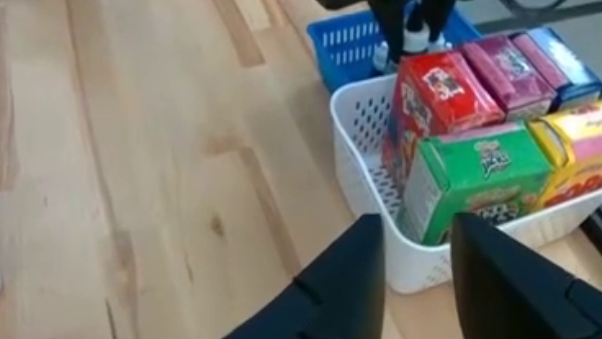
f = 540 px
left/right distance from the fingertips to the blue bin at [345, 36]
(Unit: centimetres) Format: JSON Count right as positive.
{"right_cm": -4.1}

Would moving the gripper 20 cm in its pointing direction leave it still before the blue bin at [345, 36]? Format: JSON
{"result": true}

